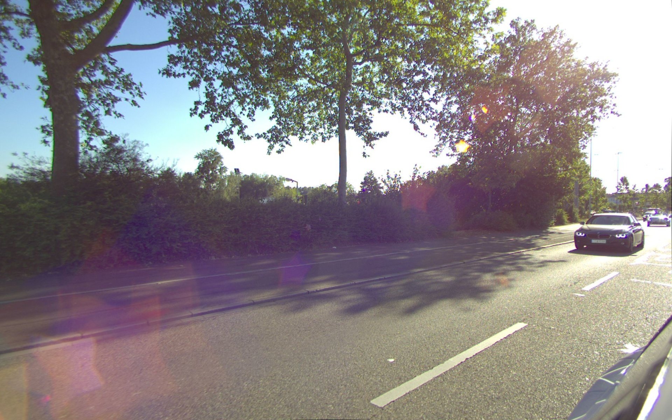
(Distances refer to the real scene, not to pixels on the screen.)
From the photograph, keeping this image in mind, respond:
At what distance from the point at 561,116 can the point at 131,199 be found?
2504 centimetres

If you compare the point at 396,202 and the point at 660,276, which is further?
the point at 396,202

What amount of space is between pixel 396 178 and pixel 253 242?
9.01m

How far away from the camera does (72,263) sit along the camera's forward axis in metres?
7.33

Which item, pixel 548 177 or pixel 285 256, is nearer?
pixel 285 256

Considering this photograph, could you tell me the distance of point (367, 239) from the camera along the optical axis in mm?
13511

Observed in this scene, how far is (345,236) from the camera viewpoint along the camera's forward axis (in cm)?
1254

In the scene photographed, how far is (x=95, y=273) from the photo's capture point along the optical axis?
7126 millimetres

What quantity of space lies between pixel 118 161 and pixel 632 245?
17061mm

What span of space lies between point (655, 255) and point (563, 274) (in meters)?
6.13

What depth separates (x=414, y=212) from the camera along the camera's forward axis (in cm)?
1579

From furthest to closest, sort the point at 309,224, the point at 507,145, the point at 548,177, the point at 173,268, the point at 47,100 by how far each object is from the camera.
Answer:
the point at 548,177
the point at 507,145
the point at 309,224
the point at 47,100
the point at 173,268

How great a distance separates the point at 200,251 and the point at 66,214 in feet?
9.73

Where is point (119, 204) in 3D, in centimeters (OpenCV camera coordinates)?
(-519, -4, 850)

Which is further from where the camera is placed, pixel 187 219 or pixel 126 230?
pixel 187 219

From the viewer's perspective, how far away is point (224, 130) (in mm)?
12132

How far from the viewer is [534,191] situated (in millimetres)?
25573

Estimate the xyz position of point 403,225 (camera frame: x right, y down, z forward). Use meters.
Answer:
(2.98, 0.79, 14.45)

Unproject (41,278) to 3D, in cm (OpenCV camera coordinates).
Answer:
(-556, 133, 665)

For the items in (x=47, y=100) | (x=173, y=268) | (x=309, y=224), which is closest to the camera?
(x=173, y=268)

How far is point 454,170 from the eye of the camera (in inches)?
1261

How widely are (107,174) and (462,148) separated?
29839 millimetres

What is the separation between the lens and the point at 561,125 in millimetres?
22147
